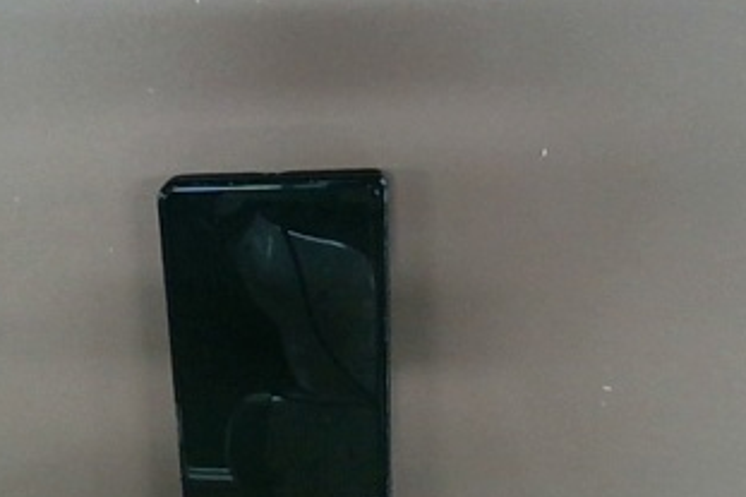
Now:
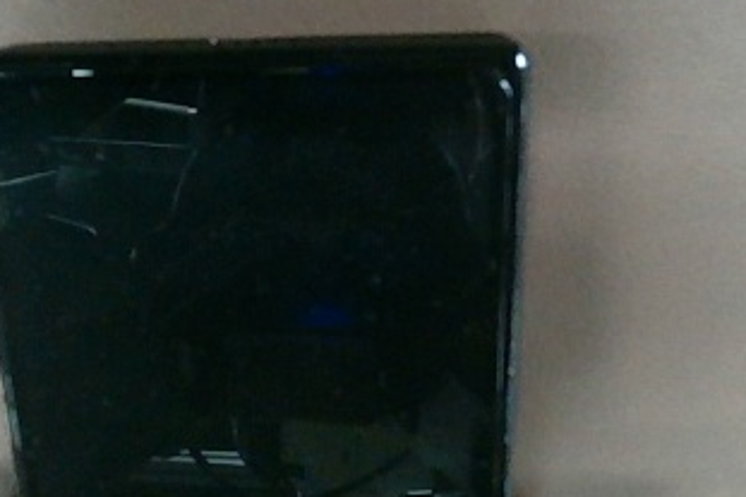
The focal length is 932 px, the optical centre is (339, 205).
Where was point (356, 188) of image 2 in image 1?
[323, 243]
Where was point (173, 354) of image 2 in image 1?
[246, 312]
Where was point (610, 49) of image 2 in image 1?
[429, 186]
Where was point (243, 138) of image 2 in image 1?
[278, 223]
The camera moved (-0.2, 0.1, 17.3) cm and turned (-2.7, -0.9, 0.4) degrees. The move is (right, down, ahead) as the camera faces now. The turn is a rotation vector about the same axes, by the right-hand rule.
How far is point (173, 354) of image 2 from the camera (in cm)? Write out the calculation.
Match in image 1: (246, 312)
Lens distortion: small
With the camera's turn undone = (246, 312) rotated by (2.7, 0.9, -0.4) degrees = (262, 268)
Shift in x = 262 − 173 = 89 px
Pixels from centre = 262 − 339 = -77 px
Depth = (focal length × move right − pixels from centre × move ahead) / shift = (932 × (-0.2) − (-77) × 17.3) / 89 = (-186.4 − (-1332.1)) / 89 = 1145.7 / 89 = 12.9 cm
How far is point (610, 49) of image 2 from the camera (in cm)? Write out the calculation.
Match in image 1: (429, 186)
Lens distortion: small
With the camera's turn undone = (429, 186) rotated by (2.7, 0.9, -0.4) degrees = (444, 141)
Shift in x = 444 − 610 = -166 px
Pixels from centre = 444 − 339 = 105 px
Depth = (focal length × move right − pixels from centre × move ahead) / shift = (932 × (-0.2) − 105 × 17.3) / (-166) = (-186.4 − 1816.5) / (-166) = -2002.9 / (-166) = 12.1 cm
